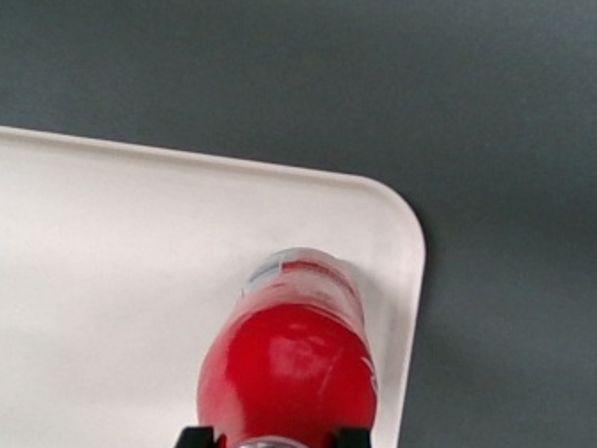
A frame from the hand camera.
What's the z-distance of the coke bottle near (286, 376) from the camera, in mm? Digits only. 166
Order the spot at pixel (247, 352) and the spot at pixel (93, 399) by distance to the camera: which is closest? spot at pixel (247, 352)
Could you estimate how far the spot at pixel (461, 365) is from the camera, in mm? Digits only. 311
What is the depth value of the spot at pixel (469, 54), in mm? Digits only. 314
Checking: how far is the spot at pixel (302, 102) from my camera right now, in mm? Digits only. 317
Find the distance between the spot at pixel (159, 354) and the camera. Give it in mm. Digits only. 318
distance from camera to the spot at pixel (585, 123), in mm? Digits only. 311
